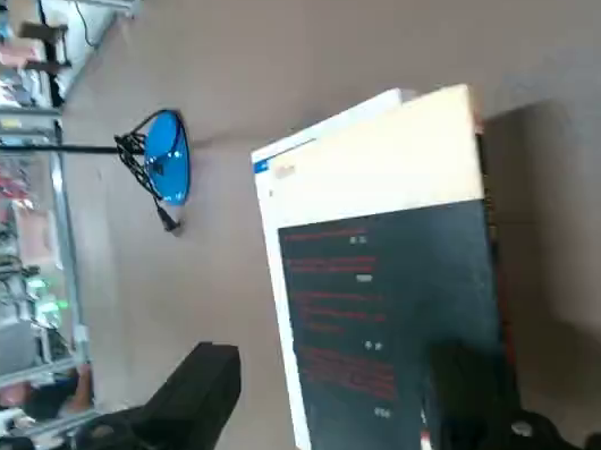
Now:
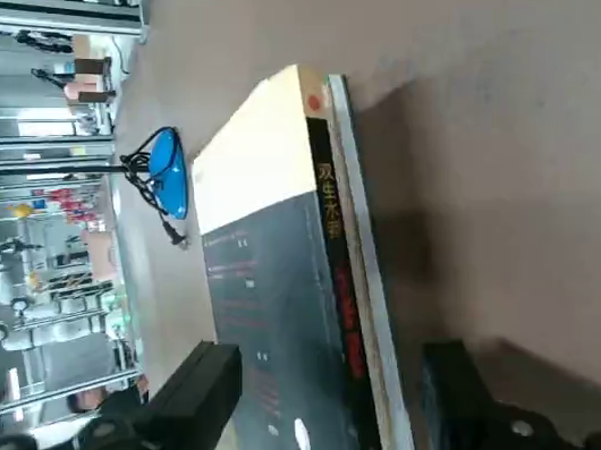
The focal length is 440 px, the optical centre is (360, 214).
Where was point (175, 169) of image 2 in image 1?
[177, 154]
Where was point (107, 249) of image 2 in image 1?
[41, 231]
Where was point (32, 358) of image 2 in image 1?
out of view
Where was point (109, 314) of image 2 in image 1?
[39, 301]
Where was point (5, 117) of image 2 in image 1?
out of view
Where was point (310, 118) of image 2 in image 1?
[477, 134]
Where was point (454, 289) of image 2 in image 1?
[570, 287]
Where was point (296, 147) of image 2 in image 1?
[459, 160]
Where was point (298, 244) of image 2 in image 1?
[451, 246]
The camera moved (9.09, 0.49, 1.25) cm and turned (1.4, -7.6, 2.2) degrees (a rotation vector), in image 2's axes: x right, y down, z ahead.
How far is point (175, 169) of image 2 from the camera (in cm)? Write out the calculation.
Match in image 1: (177, 154)
Lens distortion: small
Without the rotation = (177, 154) rotated by (-1.4, 7.6, -2.2) degrees = (241, 173)
Shift in x = 241 − 175 = 66 px
Pixels from centre = 241 − 360 = -119 px
Depth = (focal length × move right − pixels from centre × move ahead) ÷ shift = (440 × 9.09 − (-119) × 1.25) ÷ 66 = (3999.6 − (-148.75)) ÷ 66 = 4148.35 ÷ 66 = 62.9 cm
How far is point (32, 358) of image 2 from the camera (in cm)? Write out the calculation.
Match in image 1: out of view, so can't triangulate
Depth by eye ≈ 404.4 cm
